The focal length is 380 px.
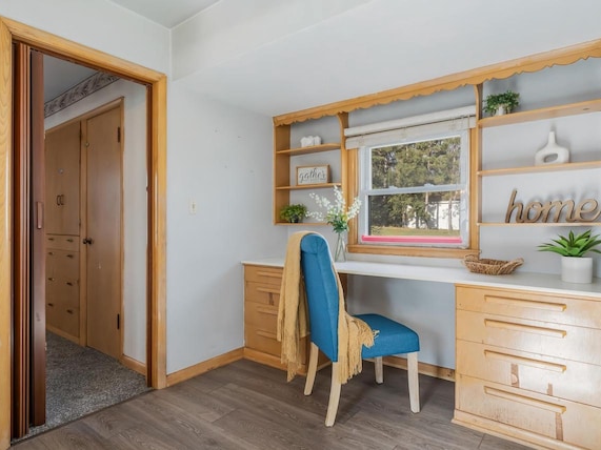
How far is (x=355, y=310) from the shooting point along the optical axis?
304cm

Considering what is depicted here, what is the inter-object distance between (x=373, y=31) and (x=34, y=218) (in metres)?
1.98

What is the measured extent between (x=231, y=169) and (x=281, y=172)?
1.86 ft

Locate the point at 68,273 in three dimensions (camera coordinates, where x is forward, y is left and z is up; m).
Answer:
(3.55, 2.14, -0.45)

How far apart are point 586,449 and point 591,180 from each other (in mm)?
1379

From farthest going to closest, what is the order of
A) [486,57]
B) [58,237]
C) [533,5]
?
1. [58,237]
2. [486,57]
3. [533,5]

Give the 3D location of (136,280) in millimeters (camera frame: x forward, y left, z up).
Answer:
(2819, 1211, -409)

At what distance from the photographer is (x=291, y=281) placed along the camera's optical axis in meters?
2.18

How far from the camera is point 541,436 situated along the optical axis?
1.76m

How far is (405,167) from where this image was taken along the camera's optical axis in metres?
2.84

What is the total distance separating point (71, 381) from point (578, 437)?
3005 millimetres

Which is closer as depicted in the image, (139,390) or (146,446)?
(146,446)

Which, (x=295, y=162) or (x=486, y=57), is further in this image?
(x=295, y=162)

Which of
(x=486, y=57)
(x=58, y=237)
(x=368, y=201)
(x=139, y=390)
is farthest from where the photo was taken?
(x=58, y=237)

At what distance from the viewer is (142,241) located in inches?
108

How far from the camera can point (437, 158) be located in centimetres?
268

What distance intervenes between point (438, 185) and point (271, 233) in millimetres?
1482

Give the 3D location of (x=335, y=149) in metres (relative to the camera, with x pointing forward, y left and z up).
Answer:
(3.18, -0.30, 0.64)

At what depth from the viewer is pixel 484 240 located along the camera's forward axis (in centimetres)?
243

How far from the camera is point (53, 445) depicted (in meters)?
1.88

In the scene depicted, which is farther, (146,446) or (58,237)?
(58,237)

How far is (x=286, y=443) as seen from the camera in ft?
6.11

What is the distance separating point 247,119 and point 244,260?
3.85 ft
